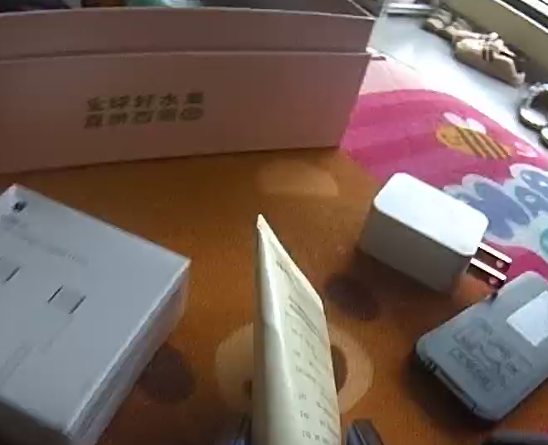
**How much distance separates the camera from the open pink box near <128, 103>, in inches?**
9.1 in

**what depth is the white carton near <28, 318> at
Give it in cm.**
15.0 cm

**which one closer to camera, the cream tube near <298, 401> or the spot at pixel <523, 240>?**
the cream tube near <298, 401>

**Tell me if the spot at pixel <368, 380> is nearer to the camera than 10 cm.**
no

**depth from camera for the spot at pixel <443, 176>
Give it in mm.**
295 mm

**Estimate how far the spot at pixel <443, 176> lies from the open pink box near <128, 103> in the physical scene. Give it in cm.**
15.3 cm

